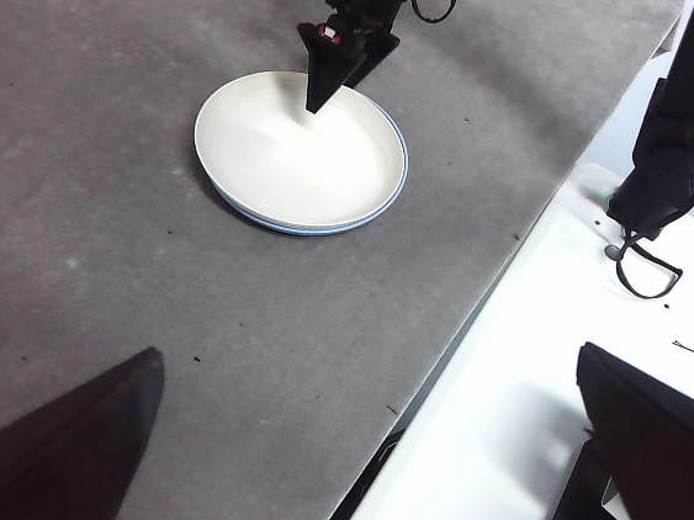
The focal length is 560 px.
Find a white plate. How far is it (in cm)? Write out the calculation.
Pixel: (305, 173)
Endpoints: (196, 122), (400, 186)
Apparent span = √((400 − 196)² + (186 − 122)²) = 214 px
Real span ≈ 20.8 cm
Distance from the camera = focal length × real span ÷ apparent span = 560 × 20.8 ÷ 214 = 54.4 cm
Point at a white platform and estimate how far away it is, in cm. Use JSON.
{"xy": [488, 450], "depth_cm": 44.2}
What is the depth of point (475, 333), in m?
0.500
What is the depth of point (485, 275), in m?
0.533
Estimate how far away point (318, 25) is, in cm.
52.6
